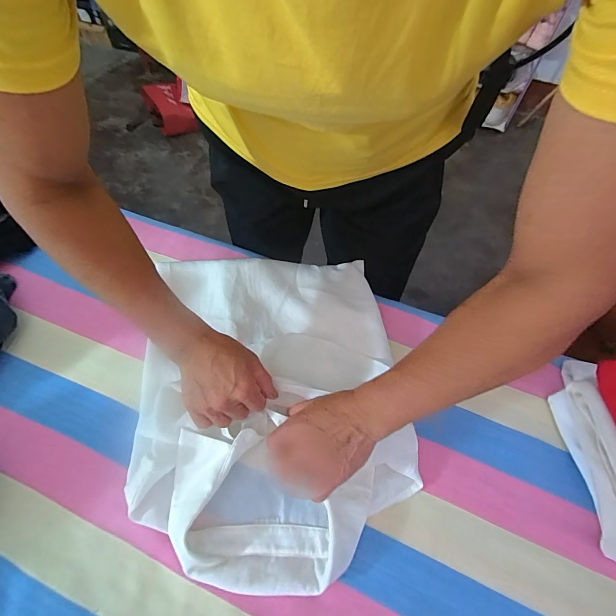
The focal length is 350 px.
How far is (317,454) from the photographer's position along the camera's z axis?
0.329m

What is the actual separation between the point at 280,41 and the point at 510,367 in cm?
25.9

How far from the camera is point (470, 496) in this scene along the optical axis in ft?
1.258

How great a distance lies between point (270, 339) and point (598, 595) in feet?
1.349

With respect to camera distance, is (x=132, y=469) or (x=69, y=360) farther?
(x=69, y=360)

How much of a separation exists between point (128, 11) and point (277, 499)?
0.415 m

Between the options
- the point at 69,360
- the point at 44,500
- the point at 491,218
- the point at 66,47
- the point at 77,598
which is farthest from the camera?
the point at 491,218

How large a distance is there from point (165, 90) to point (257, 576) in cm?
174.0

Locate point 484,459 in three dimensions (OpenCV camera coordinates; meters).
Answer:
(0.200, 0.171, 0.406)

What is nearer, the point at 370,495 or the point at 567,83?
the point at 567,83

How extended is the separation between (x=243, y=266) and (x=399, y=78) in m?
0.340

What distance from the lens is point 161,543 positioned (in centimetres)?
34.1

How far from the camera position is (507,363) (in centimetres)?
26.1

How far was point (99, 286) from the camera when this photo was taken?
306mm

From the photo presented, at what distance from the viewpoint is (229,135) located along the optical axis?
0.413 m

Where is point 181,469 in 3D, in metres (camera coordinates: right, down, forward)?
(-0.135, 0.171, 0.368)

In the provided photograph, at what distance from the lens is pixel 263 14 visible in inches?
6.62

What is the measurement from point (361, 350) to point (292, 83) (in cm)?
32.1

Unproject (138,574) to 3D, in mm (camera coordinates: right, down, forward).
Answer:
(-163, 253, 329)

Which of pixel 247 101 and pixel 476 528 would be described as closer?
pixel 247 101

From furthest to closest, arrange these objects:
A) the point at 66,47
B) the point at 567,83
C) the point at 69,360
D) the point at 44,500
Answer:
the point at 69,360 → the point at 44,500 → the point at 66,47 → the point at 567,83

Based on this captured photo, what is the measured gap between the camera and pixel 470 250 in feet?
4.252

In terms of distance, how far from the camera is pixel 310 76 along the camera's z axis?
0.195 m
